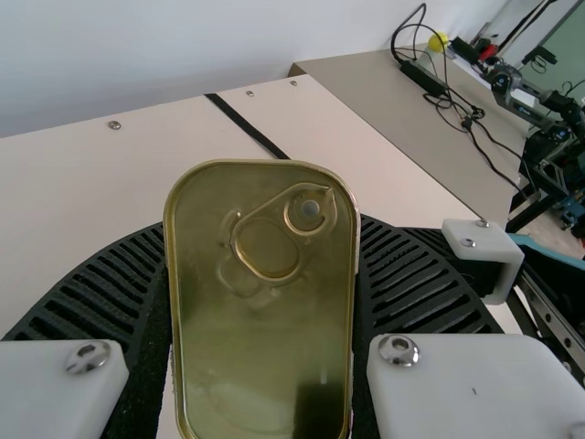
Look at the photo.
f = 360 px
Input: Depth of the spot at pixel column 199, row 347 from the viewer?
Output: From the lens, the spot at pixel column 199, row 347 is about 10.8 cm away.
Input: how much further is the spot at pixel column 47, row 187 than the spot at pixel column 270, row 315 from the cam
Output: Taking the spot at pixel column 270, row 315 as the reference, the spot at pixel column 47, row 187 is farther away by 23.1 cm.
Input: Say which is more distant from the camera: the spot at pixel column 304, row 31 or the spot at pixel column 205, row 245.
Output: From the camera's viewpoint, the farther of the spot at pixel column 304, row 31 and the spot at pixel column 205, row 245 is the spot at pixel column 304, row 31.
